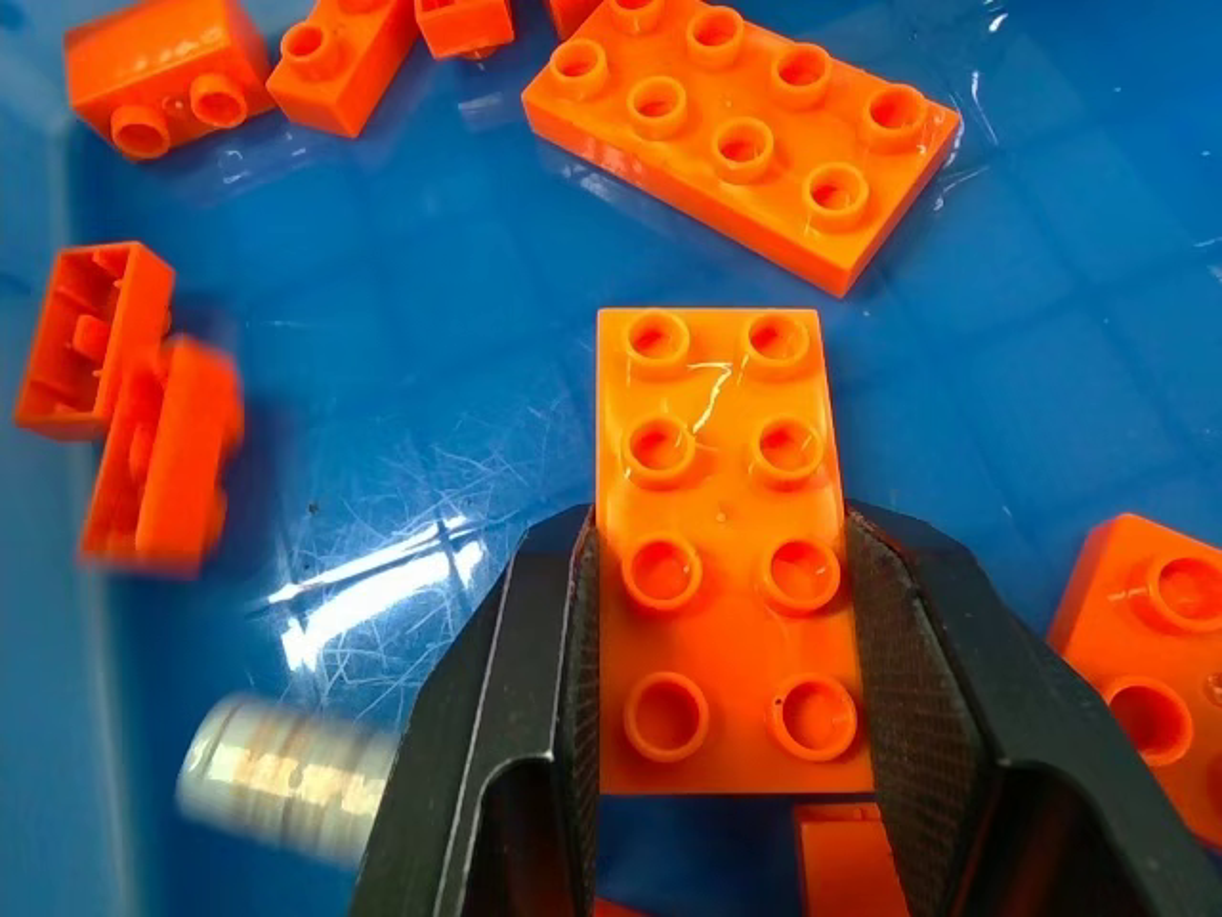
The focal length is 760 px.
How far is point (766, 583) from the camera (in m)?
0.09
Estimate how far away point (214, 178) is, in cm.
14.6
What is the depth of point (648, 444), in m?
0.10
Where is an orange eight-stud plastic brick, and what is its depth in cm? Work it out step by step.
Position in the image: (722, 543)
Edge pixels: (727, 310), (738, 791)
Apparent size = √((738 - 727)² + (791 - 310)²) = 481 px
Physical size ≈ 6.3 cm
Depth = focal length · physical size / apparent size = 760 · 6.3 / 481 = 10.0 cm
